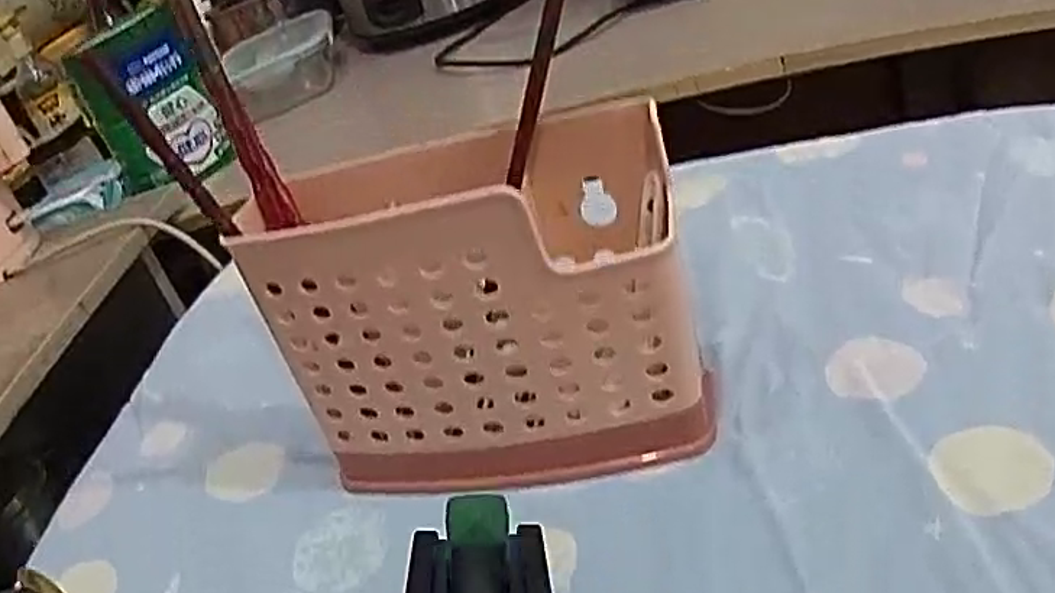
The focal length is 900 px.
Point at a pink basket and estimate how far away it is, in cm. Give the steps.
Pixel: (462, 329)
Opposite edges: (283, 353), (684, 273)
Size in pixels = √((684 - 283)² + (353 - 273)²) = 409 px
Real size ≈ 17.9 cm
Depth = focal length · real size / size in pixels = 900 · 17.9 / 409 = 39.4 cm
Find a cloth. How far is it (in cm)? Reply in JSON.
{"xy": [1041, 518], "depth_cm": 29.0}
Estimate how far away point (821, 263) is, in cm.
46.6
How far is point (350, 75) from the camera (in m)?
1.010
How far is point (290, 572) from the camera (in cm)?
40.9
